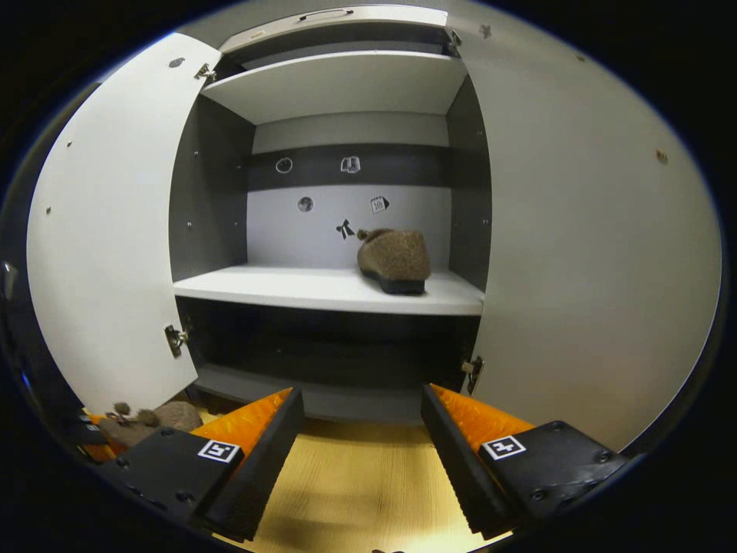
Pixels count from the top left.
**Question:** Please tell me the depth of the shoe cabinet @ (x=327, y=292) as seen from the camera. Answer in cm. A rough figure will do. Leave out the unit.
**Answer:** 32

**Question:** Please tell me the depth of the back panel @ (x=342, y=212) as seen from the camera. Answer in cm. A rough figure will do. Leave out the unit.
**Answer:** 54

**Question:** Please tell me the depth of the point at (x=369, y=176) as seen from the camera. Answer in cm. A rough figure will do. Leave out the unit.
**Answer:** 52

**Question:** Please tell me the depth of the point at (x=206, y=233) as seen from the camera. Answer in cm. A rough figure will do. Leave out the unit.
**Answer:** 41

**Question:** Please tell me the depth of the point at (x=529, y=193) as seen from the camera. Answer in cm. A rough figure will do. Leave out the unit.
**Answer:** 17

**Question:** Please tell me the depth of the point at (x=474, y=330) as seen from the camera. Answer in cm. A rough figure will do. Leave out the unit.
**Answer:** 29

